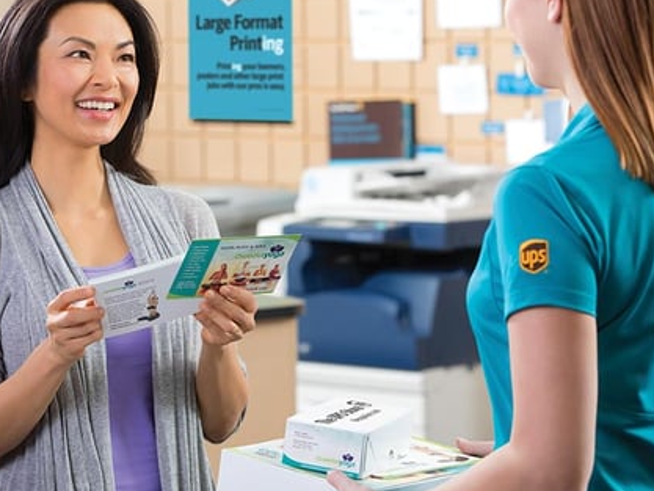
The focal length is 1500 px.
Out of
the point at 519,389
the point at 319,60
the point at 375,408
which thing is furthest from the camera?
the point at 319,60

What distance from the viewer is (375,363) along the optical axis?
4.57m

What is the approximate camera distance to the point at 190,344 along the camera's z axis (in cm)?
221

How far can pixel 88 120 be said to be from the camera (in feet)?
7.16

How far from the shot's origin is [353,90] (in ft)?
17.9

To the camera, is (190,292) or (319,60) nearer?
(190,292)

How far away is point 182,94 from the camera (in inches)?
232

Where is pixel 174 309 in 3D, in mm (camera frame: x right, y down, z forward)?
(-203, 86, 2011)

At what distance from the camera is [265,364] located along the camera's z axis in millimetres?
3760

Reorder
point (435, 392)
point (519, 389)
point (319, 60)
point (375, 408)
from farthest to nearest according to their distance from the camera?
point (319, 60), point (435, 392), point (375, 408), point (519, 389)

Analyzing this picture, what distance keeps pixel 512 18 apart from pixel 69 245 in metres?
0.88

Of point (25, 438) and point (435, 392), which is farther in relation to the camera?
point (435, 392)

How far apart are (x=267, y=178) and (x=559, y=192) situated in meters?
4.27

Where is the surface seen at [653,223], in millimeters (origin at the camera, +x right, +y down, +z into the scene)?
(321, -22, 1475)

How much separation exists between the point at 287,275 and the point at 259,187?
92 cm

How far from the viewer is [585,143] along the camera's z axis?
1488 mm

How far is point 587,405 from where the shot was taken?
1420mm

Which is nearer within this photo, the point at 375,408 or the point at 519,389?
the point at 519,389

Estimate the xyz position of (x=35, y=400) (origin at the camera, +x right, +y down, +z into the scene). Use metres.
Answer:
(-0.39, 0.21, 2.02)

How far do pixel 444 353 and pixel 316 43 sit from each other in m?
1.48

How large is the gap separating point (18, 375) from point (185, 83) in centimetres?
393

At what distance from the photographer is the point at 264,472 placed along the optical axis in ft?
6.20

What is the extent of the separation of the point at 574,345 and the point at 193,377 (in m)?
0.91
